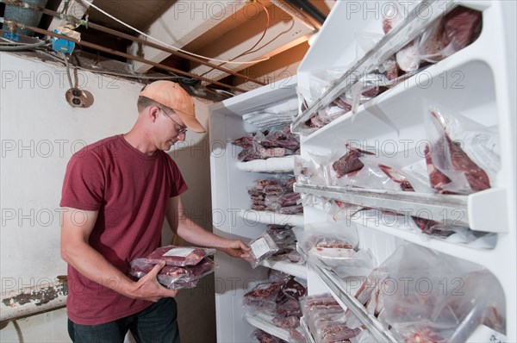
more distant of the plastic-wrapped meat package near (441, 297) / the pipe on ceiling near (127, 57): The pipe on ceiling.
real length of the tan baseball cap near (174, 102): 0.31 m.
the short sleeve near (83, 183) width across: 0.21 m.
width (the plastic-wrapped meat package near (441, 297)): 0.24 m.
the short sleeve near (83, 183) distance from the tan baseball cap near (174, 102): 0.48 m.
